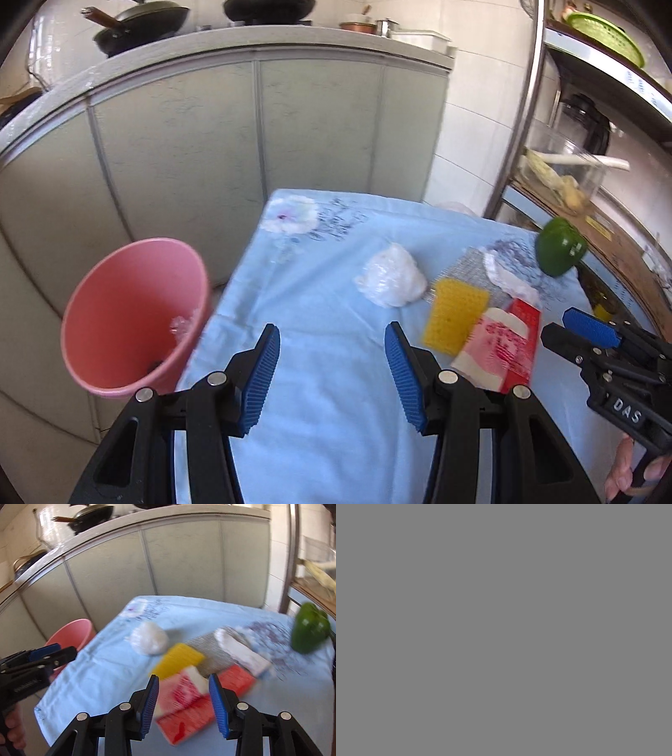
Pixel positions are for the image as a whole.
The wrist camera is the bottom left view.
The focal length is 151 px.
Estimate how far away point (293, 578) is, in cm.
33.8
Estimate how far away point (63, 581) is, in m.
0.53
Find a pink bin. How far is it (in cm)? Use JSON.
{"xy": [70, 632], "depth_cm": 42.1}
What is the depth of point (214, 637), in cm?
27.0
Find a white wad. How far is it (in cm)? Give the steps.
Location: (148, 638)
Opposite edges: (138, 653), (160, 627)
Size in the image = √((160 − 138)² + (653 − 627)²) = 34 px
Real size ≈ 6.0 cm
Distance from the camera = focal length × real size ÷ size in the image = 151 × 6.0 ÷ 34 = 26.6 cm
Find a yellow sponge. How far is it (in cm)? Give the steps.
Location: (178, 659)
Opposite edges: (152, 669), (196, 650)
Size in the image = √((196 − 152)² + (669 − 650)²) = 48 px
Real size ≈ 7.4 cm
Distance from the camera = focal length × real size ÷ size in the image = 151 × 7.4 ÷ 48 = 23.3 cm
